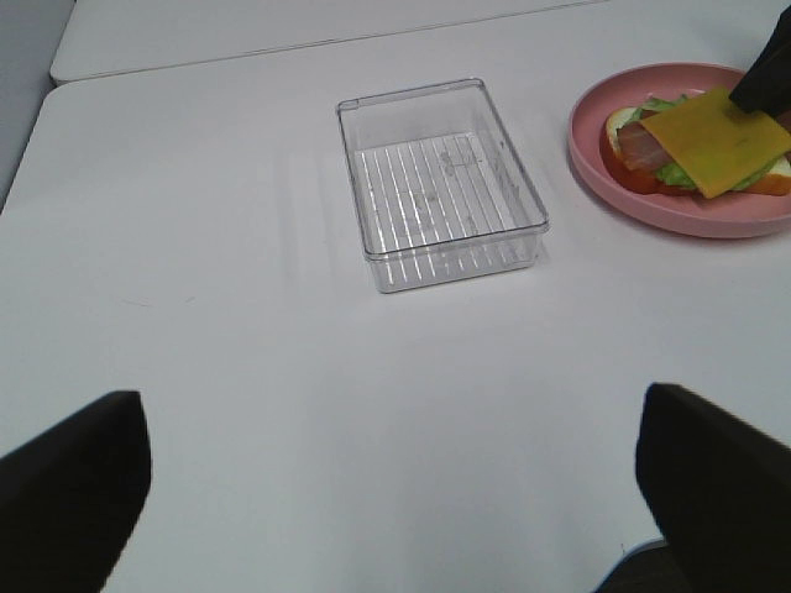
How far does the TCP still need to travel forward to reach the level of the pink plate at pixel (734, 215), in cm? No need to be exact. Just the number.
35
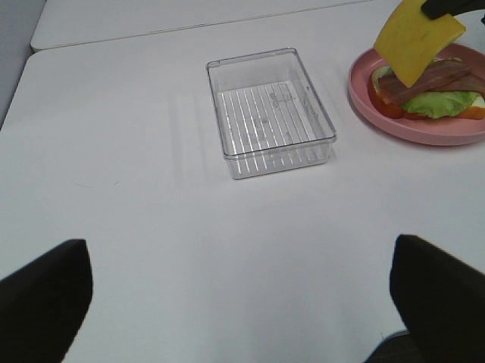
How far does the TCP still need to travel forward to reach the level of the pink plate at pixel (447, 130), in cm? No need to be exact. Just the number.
36
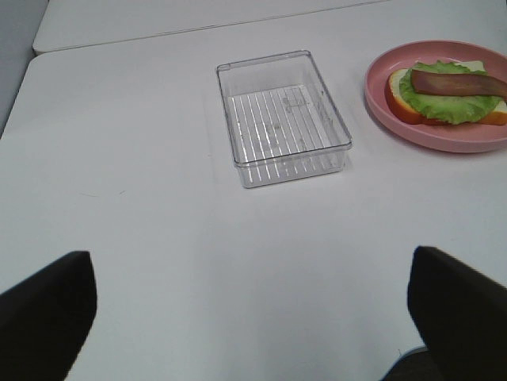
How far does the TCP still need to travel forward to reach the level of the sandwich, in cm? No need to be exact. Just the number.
38
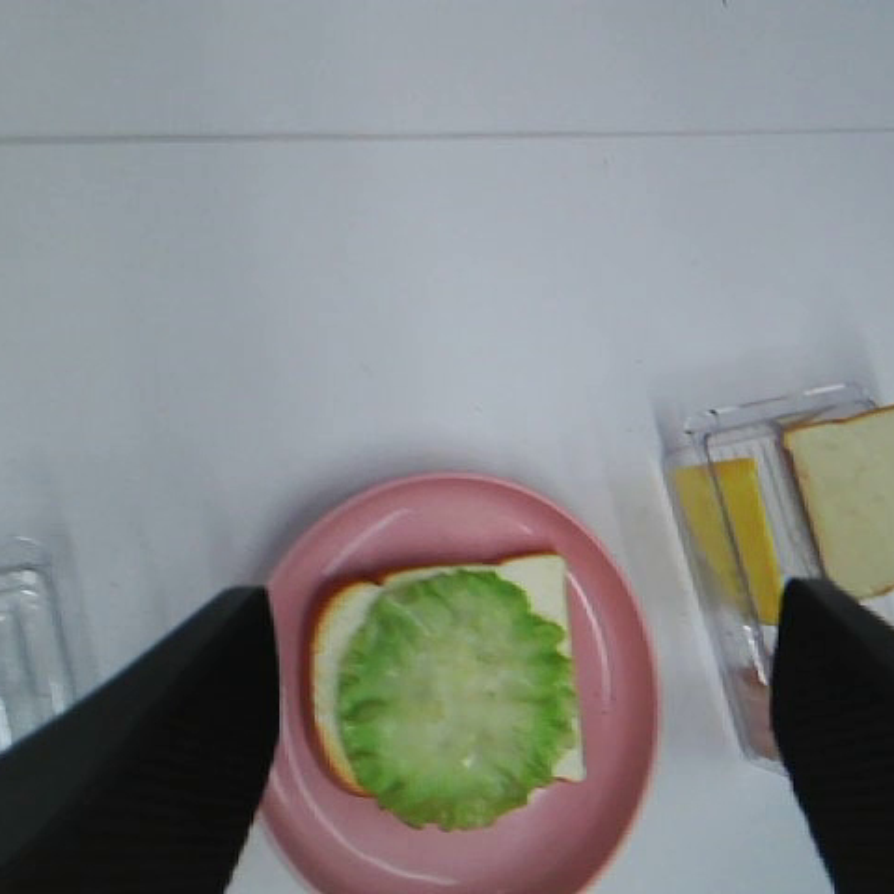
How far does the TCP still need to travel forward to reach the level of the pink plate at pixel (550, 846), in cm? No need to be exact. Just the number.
24
